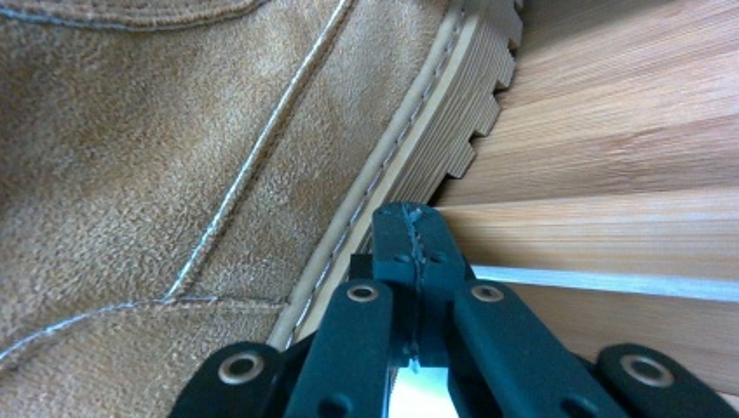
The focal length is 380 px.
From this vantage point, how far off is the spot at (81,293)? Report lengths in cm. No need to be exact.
7 centimeters
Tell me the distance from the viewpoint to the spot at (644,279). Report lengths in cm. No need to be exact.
8 centimeters
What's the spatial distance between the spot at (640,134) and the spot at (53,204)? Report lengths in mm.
133 millimeters
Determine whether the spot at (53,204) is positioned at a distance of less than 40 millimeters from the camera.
no
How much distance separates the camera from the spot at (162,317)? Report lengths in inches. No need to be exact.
3 inches
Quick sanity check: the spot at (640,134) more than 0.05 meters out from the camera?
yes
